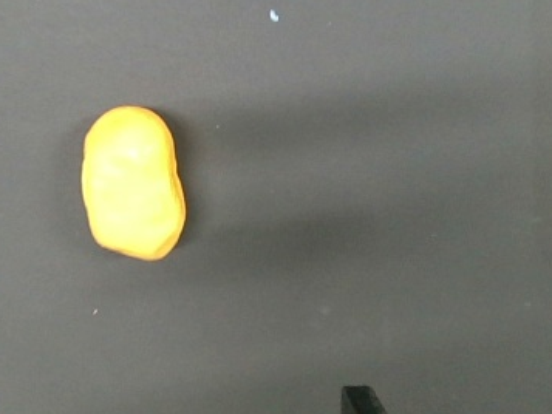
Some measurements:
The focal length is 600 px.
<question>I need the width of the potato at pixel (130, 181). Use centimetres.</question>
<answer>5.7 centimetres wide.</answer>
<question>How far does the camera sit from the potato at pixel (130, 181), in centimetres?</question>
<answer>About 33.7 centimetres from the camera.</answer>
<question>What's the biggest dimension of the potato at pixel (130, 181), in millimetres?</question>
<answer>Best guess, 91 millimetres.</answer>
